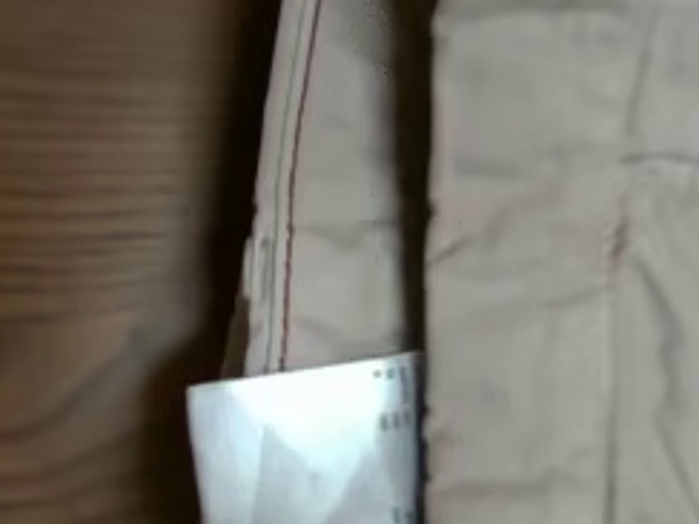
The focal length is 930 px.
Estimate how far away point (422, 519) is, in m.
0.180
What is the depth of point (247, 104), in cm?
22.1
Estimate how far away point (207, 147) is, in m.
0.219
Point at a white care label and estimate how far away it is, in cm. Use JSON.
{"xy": [310, 433], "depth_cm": 17.2}
